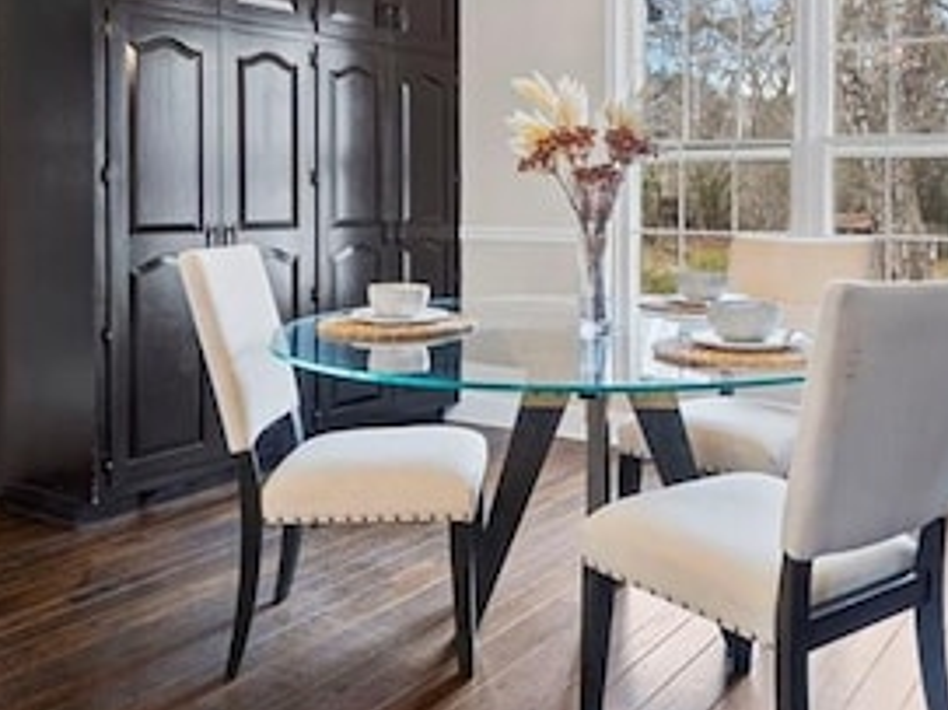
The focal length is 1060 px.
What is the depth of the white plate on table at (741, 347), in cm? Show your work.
Opposite edges: (691, 344), (805, 340)
Actual size ≈ 24.6 cm
Apparent size = √((805 − 691)² + (344 − 340)²) = 114 px
Depth = focal length × actual size ÷ apparent size = 1060 × 24.6 ÷ 114 = 228.7 cm
